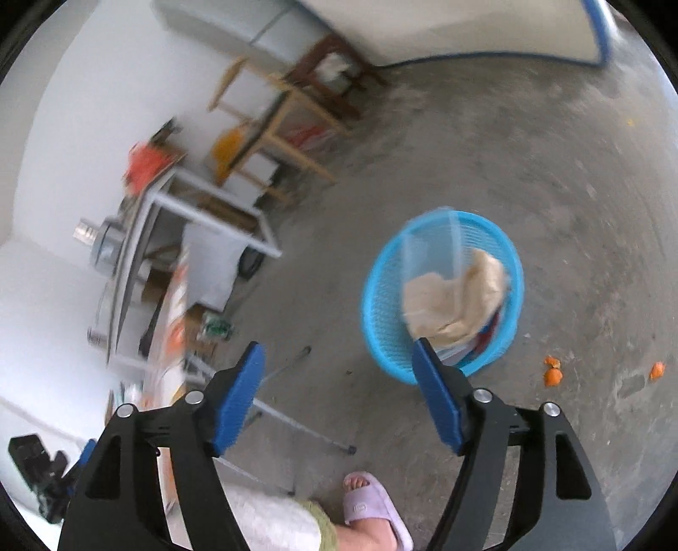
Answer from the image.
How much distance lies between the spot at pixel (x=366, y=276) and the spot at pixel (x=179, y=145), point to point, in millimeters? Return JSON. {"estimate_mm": 2080}
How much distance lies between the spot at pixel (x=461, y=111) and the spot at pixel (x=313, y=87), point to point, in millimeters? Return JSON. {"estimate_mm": 741}
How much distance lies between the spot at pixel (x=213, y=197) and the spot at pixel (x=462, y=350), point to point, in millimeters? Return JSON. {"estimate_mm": 1852}
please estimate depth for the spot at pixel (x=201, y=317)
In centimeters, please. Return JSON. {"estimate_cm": 149.9}
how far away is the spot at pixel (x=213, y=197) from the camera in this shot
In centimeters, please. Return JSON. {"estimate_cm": 166.9}
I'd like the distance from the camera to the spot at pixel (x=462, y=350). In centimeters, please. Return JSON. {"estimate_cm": 31.1}
